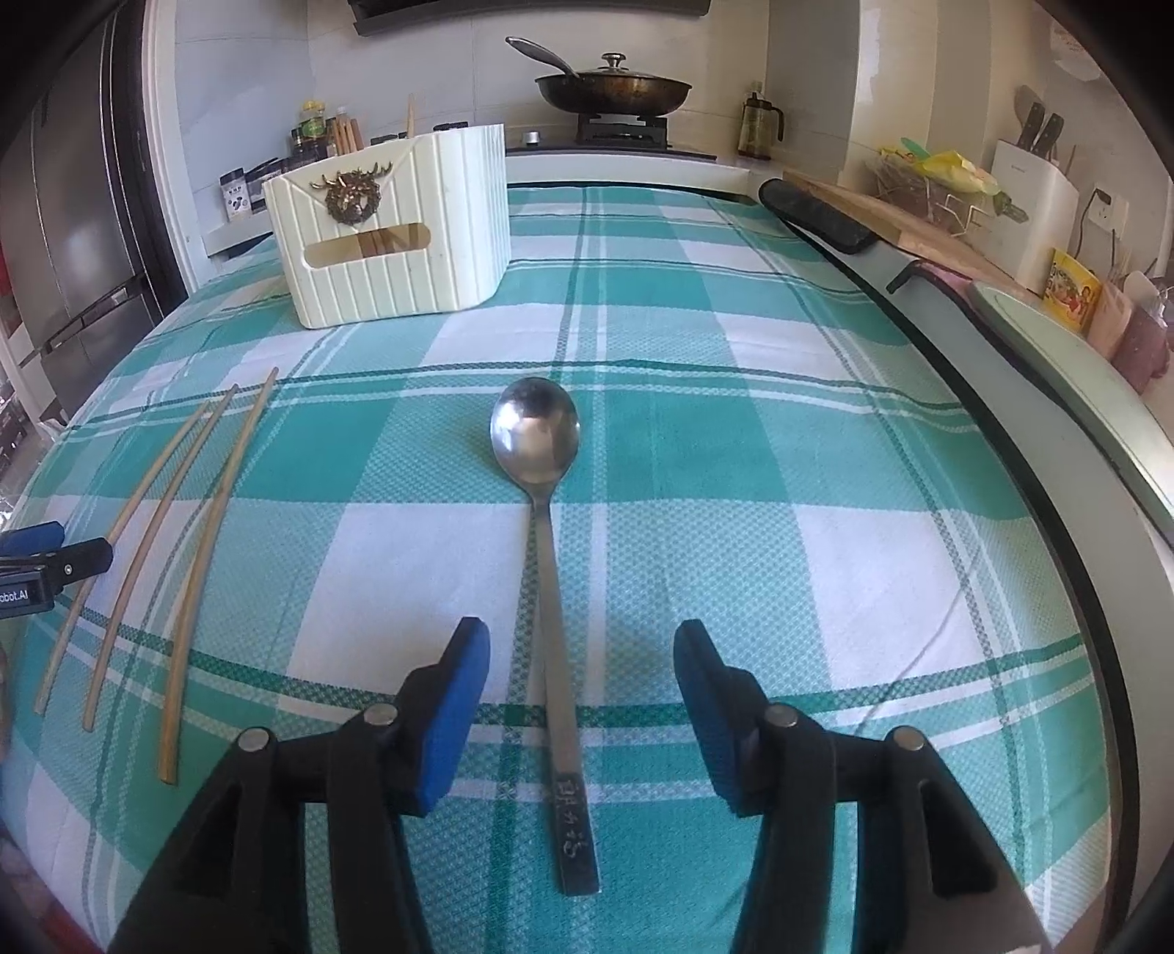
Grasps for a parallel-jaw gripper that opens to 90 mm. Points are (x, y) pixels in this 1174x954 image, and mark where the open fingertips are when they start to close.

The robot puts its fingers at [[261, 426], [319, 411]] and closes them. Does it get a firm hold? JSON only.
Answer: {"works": false, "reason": "finger_hits_object"}

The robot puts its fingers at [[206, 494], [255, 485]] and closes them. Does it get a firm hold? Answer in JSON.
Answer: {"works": false, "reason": "slips"}

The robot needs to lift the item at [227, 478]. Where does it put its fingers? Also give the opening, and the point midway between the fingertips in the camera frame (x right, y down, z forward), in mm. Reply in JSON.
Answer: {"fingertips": [[234, 439], [271, 429]], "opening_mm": 28, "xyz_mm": [-178, -40, 196]}

